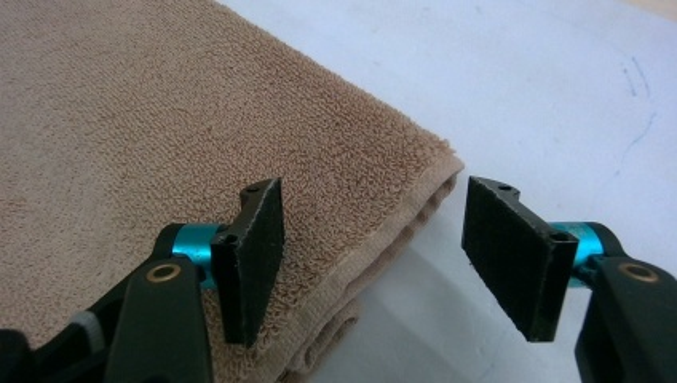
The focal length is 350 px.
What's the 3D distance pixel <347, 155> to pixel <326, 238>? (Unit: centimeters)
It comes to 2.8 centimeters.
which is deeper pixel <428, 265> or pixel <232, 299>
Pixel <428, 265> is further away.
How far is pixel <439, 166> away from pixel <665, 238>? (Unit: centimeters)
roughly 8.2 centimeters
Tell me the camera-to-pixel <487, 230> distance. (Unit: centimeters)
Looks like 8.5 centimeters.
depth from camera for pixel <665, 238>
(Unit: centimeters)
Roughly 11.3 centimeters.
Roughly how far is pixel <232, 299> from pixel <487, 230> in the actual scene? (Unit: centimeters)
About 6.1 centimeters apart.
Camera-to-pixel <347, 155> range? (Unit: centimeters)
Maybe 10.7 centimeters.
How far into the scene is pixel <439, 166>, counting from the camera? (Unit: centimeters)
I'd say 9.8 centimeters.
